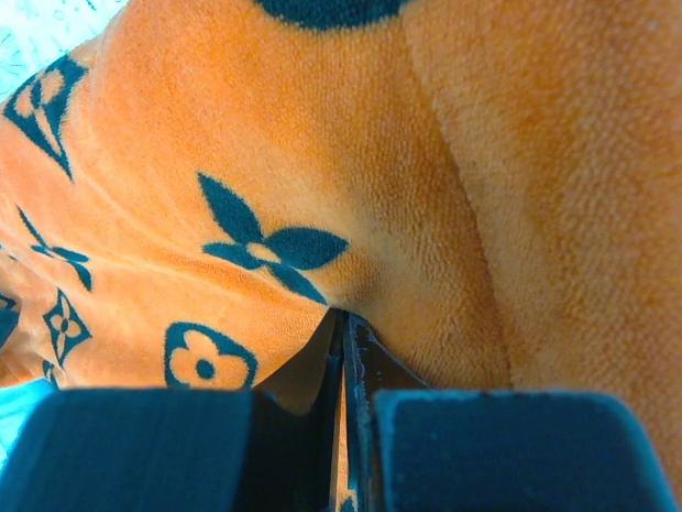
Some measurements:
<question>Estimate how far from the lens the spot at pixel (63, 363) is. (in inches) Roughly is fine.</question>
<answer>11in.</answer>
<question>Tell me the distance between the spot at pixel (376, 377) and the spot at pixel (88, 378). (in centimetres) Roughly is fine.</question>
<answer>24cm.</answer>
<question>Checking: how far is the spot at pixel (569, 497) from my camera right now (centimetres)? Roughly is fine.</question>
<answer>3cm.</answer>
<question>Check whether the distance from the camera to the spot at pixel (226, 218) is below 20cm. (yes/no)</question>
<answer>Yes.</answer>
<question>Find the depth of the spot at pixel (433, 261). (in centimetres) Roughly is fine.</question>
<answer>10cm.</answer>
